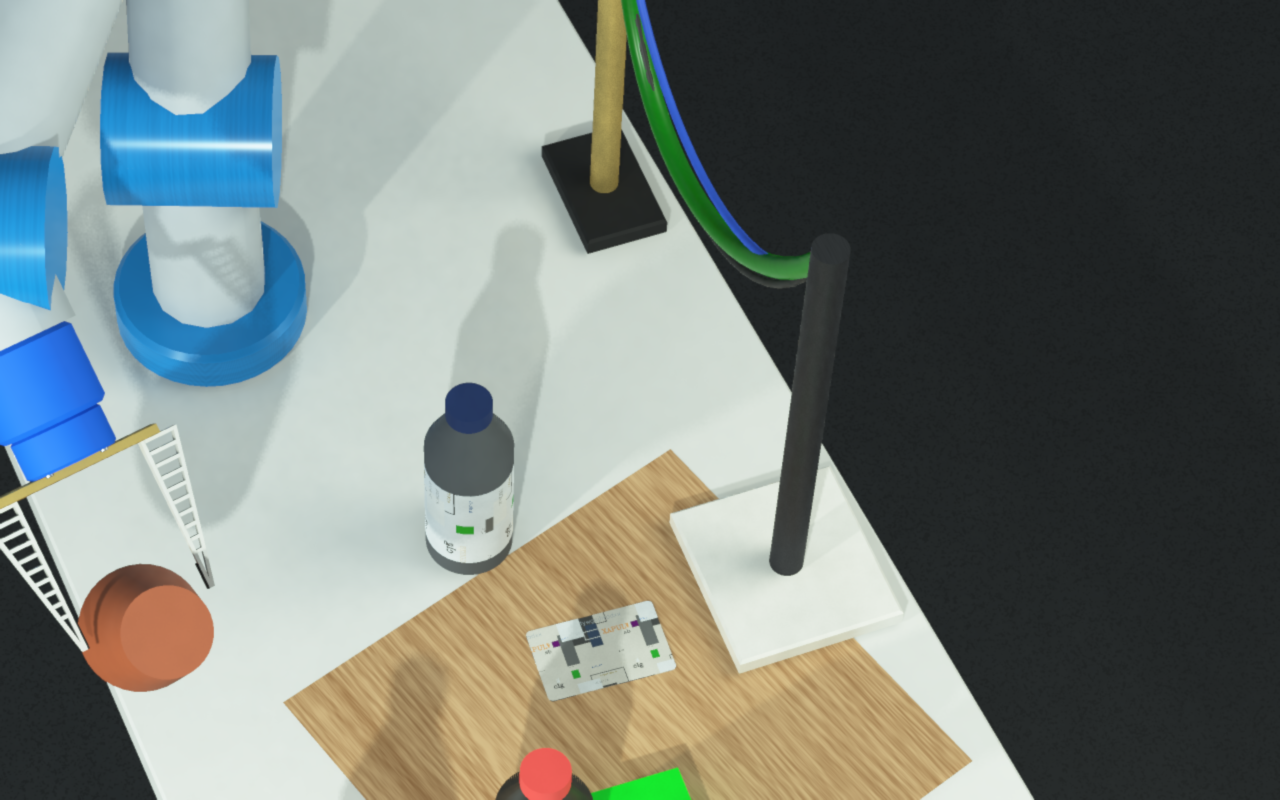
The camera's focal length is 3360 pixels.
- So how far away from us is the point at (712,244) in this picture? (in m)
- 3.32 meters
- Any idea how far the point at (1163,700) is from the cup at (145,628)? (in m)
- 1.39 meters
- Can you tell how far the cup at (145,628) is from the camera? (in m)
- 1.87 meters
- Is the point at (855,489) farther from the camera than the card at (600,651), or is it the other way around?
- The point at (855,489)
